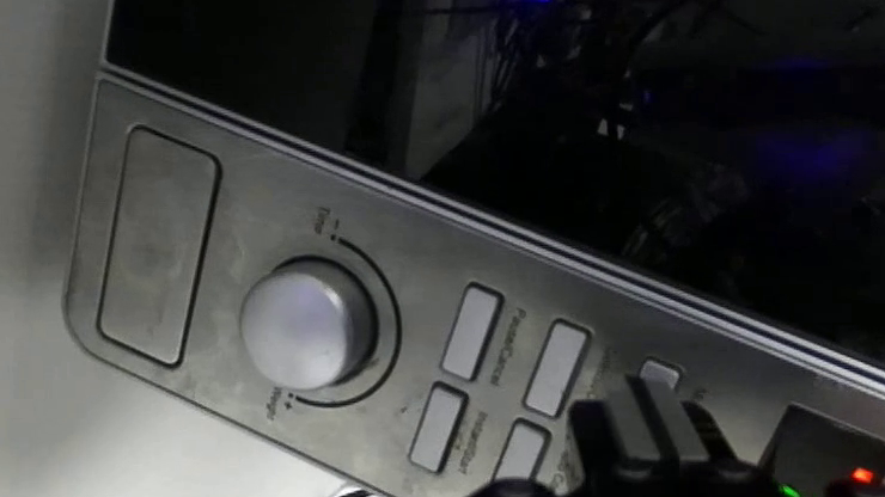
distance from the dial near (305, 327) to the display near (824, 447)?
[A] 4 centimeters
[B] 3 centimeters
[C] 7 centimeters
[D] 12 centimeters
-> [D]
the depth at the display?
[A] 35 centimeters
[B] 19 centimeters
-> [B]
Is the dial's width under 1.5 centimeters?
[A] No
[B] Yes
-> [A]
